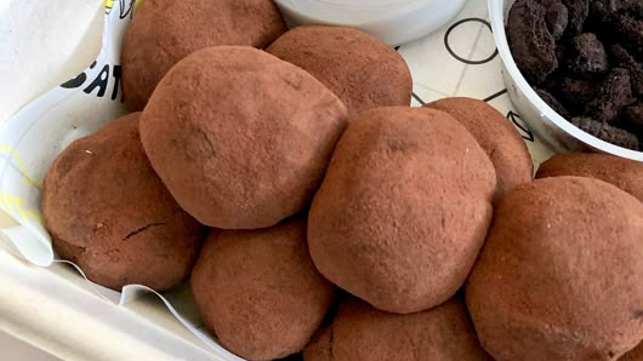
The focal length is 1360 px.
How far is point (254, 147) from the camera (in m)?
0.251
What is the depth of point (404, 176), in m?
0.249
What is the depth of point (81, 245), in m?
0.269
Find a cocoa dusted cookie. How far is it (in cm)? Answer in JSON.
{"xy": [402, 208], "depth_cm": 24.7}
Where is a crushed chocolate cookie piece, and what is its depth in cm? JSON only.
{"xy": [530, 39], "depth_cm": 30.7}
